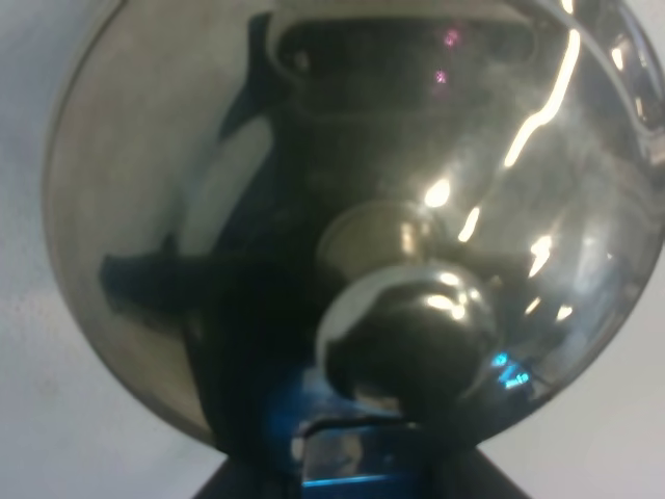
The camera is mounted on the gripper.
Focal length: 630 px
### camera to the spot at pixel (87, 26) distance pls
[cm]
16.0 cm.

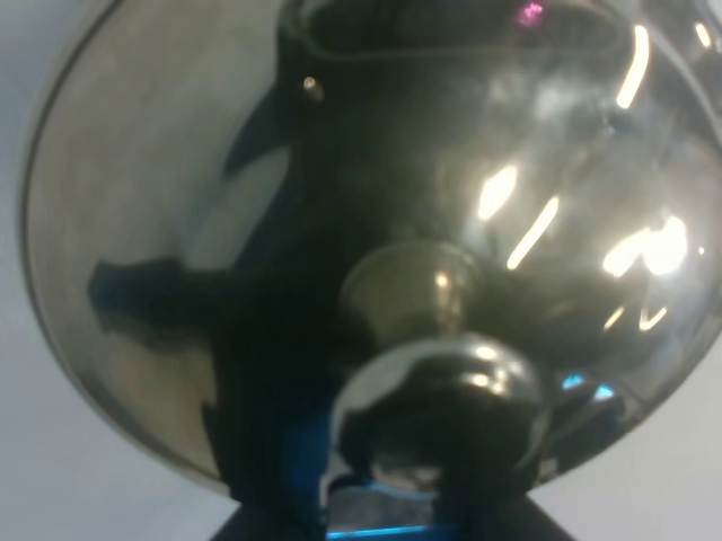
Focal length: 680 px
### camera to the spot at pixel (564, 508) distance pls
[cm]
25.3 cm.

